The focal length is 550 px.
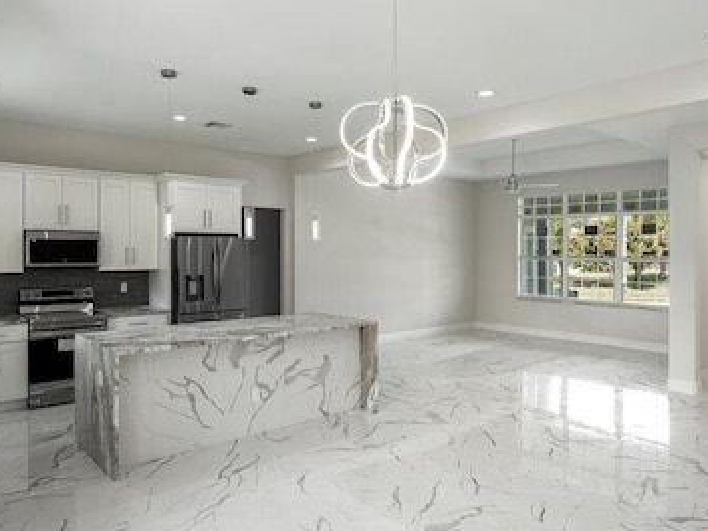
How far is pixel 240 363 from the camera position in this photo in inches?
173

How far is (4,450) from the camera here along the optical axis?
4.10 m

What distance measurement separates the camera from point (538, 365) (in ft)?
23.8

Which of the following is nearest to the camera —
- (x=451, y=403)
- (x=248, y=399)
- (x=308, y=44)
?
(x=308, y=44)

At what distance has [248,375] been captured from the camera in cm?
444

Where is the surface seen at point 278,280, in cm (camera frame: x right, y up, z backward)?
(-109, -20, -789)

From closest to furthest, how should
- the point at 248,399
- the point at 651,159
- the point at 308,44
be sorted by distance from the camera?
the point at 308,44 < the point at 248,399 < the point at 651,159

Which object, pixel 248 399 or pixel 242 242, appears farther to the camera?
pixel 242 242

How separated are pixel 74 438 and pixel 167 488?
1365mm

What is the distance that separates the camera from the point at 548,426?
475 centimetres

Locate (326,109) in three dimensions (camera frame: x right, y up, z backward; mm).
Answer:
(-283, 1545, -5387)

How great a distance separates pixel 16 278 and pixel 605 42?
586 cm

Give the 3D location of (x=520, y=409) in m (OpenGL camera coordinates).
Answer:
(1.54, -1.33, -5.27)

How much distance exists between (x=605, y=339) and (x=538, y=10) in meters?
6.83

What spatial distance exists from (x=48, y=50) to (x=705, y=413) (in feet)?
20.5

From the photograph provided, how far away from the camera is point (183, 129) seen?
6285mm

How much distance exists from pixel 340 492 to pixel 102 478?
1570 millimetres

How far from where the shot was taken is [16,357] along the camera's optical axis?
510 cm

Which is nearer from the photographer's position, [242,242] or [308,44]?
[308,44]

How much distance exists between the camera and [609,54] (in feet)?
13.1

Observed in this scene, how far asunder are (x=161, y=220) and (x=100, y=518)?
3836mm

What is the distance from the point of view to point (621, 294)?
879 centimetres

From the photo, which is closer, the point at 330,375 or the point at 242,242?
the point at 330,375
